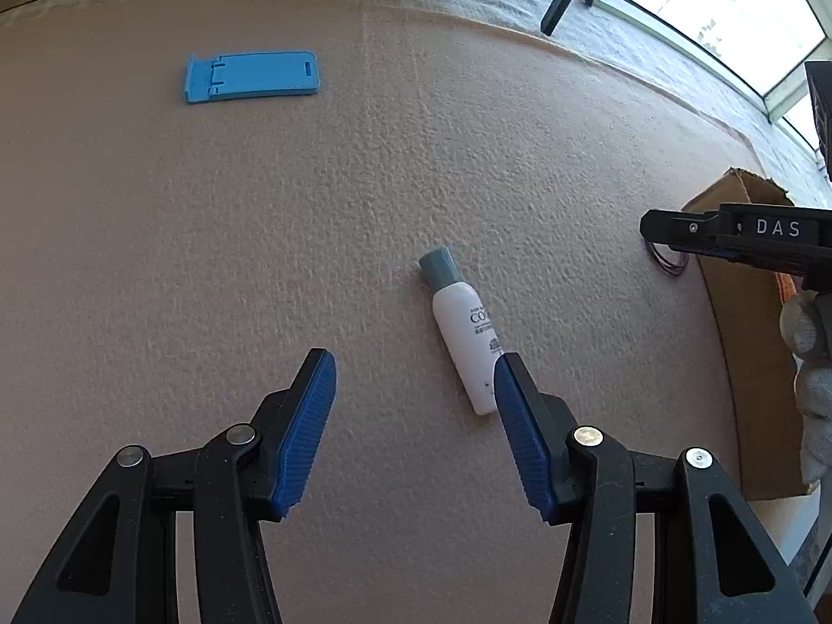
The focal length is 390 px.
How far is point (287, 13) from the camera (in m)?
0.231
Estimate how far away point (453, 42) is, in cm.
26.5
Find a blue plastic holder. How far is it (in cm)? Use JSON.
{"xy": [244, 74], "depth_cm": 19.0}
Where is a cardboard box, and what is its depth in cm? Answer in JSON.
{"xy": [748, 296], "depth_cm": 20.5}
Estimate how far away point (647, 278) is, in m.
0.224
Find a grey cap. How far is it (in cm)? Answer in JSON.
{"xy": [439, 267], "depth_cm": 17.0}
